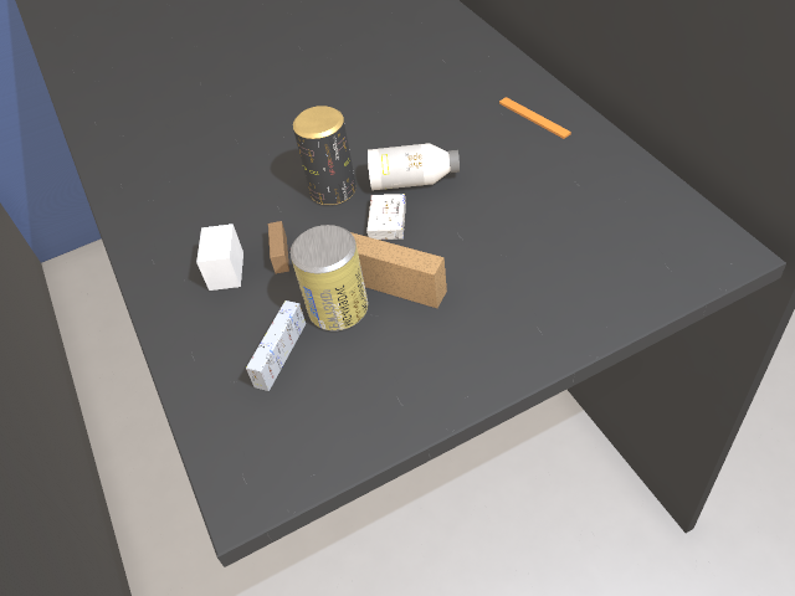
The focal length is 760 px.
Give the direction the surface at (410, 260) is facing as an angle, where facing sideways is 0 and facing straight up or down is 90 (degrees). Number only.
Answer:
89
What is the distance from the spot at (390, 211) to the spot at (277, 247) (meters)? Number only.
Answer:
0.157
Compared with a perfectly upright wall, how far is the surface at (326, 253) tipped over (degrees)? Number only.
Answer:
90
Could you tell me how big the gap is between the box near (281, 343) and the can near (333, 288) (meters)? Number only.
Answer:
0.007
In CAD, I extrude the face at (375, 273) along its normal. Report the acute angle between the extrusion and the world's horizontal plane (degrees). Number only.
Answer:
0
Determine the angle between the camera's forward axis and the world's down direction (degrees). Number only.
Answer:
41
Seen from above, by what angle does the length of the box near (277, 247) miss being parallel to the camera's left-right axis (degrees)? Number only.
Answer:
81
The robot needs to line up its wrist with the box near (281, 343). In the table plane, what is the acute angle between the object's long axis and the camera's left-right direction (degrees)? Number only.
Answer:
70
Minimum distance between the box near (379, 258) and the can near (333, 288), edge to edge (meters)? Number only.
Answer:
0.005
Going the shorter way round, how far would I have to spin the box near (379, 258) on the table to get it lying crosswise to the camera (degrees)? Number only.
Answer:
25
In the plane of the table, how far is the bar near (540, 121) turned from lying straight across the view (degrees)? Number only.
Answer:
49
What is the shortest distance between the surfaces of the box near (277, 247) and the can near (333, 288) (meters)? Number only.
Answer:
0.058
